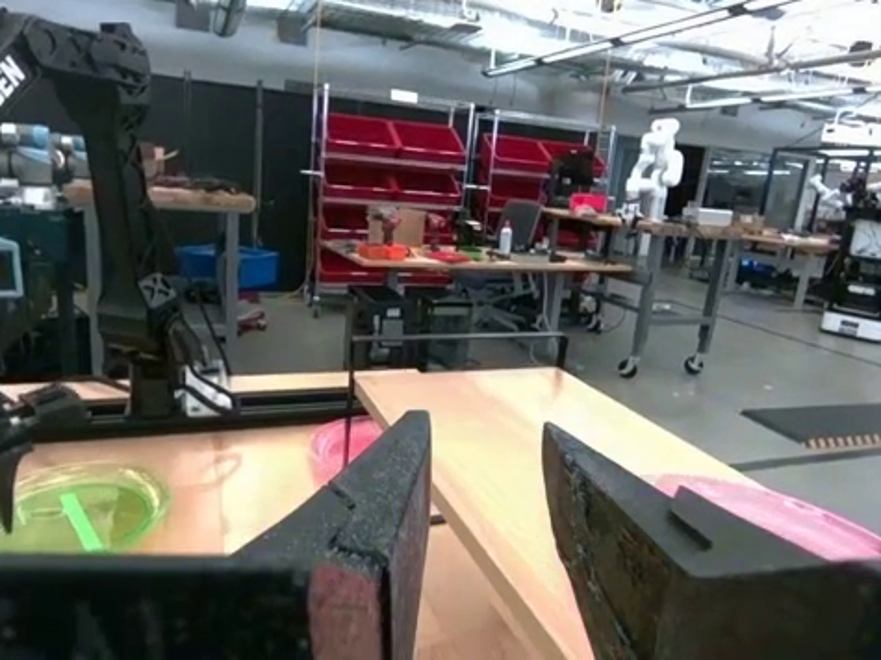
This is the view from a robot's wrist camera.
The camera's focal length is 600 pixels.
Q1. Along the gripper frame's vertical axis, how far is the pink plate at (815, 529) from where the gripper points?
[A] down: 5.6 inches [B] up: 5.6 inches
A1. [A] down: 5.6 inches

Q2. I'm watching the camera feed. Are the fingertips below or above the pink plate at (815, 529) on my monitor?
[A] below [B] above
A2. [B] above

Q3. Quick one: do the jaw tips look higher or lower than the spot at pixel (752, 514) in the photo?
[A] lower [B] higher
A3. [B] higher

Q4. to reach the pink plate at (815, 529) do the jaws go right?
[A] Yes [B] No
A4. [A] Yes

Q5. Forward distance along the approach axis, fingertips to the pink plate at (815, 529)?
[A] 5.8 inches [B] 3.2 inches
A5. [A] 5.8 inches

